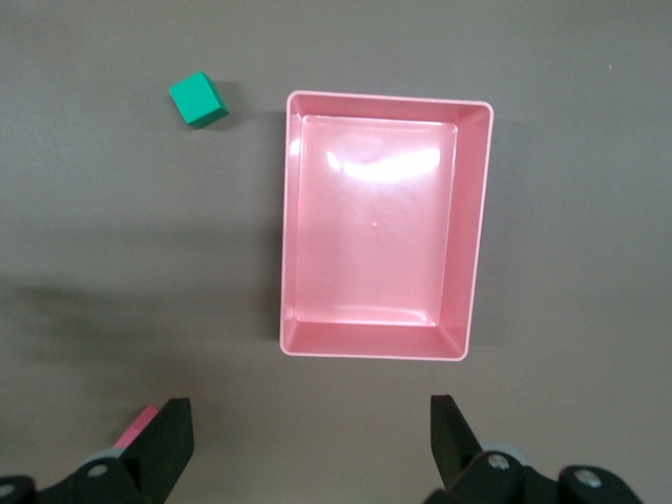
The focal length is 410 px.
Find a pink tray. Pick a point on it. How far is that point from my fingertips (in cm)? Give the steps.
Where the fingertips would meet: pixel (311, 401), depth ~ 16.4 cm
Pink tray: pixel (385, 172), depth ~ 57.6 cm
Ahead = object depth - fingertip depth = 57.6 - 16.4 = 41.2 cm
Right of the fingertips ~ 7.8 cm
Down from the fingertips ~ -17.5 cm
Distance = sqrt(ahead**2 + right**2 + down**2) = sqrt(41.2**2 + 7.8**2 + (-17.5)**2) = 45.4 cm
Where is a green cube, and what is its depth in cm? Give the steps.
Pixel: (196, 99)
Opposite edges: (180, 110), (216, 91)
Span in pixels = sqrt((216 - 180)**2 + (110 - 91)**2) = 41 px
Actual span ~ 5.2 cm
Depth = focal length * actual span / span in pixels = 410 * 5.2 / 41 = 52.0 cm
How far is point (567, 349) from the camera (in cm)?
62.8
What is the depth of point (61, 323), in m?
0.603
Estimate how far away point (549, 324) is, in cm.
62.1
